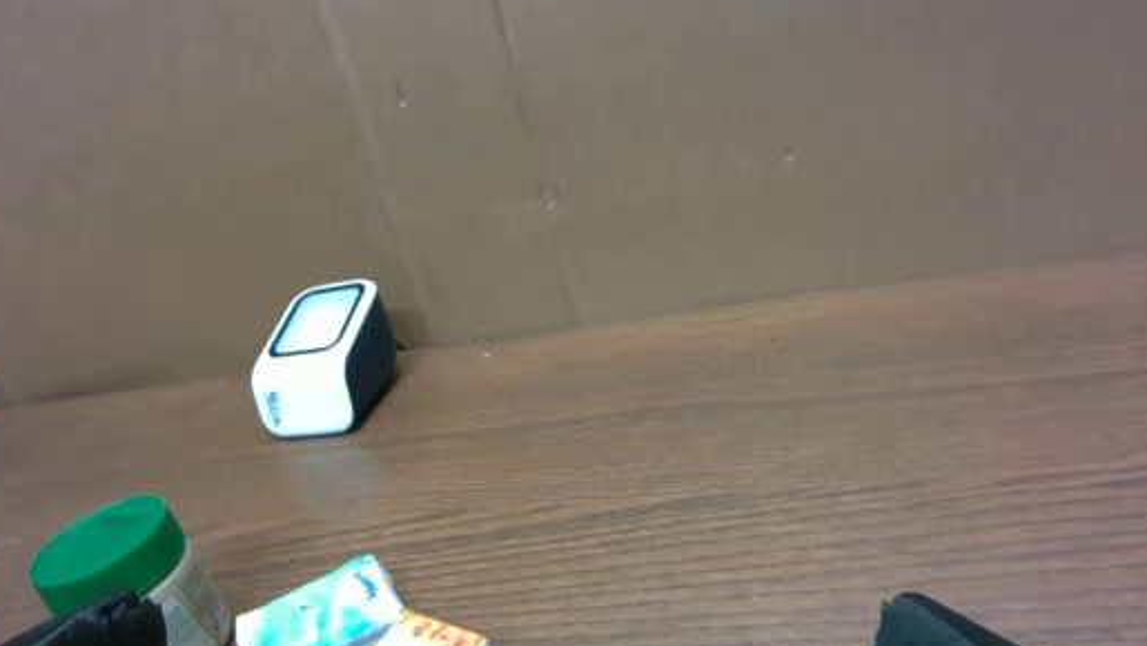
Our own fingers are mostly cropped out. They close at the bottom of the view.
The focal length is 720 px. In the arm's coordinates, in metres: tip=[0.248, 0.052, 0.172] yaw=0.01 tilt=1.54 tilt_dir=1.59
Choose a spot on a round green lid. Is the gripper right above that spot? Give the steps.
Round green lid: at (116, 551)
Going straight down, the gripper lands: below the image
Gap right in the image: about -0.233 m
Gap up in the image: about 0.195 m
Image right, in the arm's axes = (cos(yaw), sin(yaw)) = (cos(0.01), sin(0.01)) = (1.000, 0.010)
Image up, in the arm's axes = (-sin(yaw), cos(yaw)) = (-0.010, 1.000)
Move = gap right * image right + gap up * image up = -0.233 * (1.000, 0.010) + 0.195 * (-0.010, 1.000) = (-0.235, 0.193) m
New position = tip + move = (0.248, 0.052) + (-0.235, 0.193) = (0.013, 0.245) m
Distance to move = sqrt((-0.235)^2 + 0.193^2) = 0.304 m
Lined up (within 0.02 m)? 0.304 >= 0.02, so no
